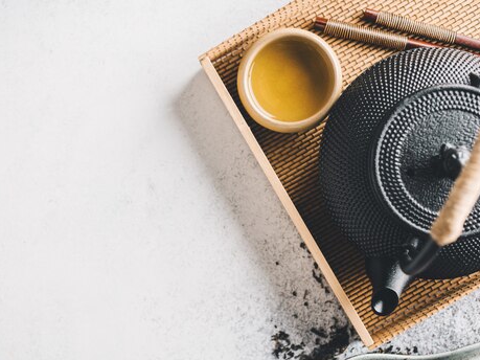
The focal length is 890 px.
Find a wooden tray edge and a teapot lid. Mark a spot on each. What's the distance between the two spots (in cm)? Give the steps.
Wooden tray edge: at (287, 202), depth ≈ 64.8 cm
Teapot lid: at (440, 158), depth ≈ 53.3 cm
Difference across the image ≈ 8.5 cm
Depth difference = 64.8 - 53.3 = 11.5 cm
Straight-line distance = √(difference across the image² + depth difference²) = √(8.5² + 11.5²) = 14.3 cm
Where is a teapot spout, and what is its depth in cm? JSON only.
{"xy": [386, 283], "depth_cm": 56.6}
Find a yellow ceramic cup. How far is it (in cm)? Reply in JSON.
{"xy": [289, 80], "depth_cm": 64.9}
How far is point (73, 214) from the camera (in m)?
0.714
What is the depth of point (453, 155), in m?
0.524
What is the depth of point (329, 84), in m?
0.637
